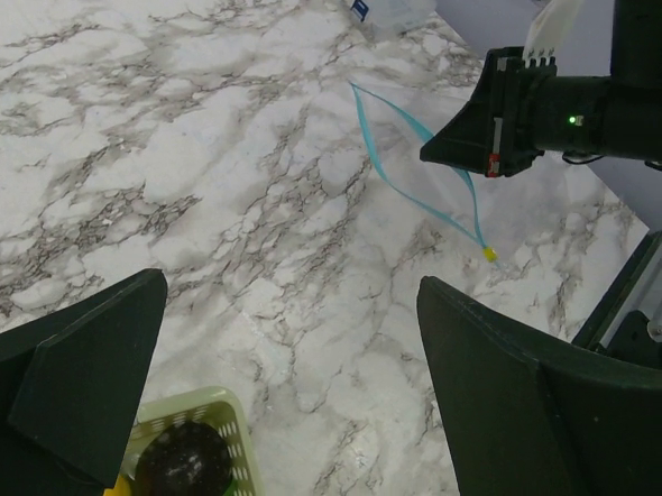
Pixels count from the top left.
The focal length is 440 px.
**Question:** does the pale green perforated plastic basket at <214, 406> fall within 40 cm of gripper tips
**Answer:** yes

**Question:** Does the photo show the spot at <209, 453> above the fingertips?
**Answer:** no

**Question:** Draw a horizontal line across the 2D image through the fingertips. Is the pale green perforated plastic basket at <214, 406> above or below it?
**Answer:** below

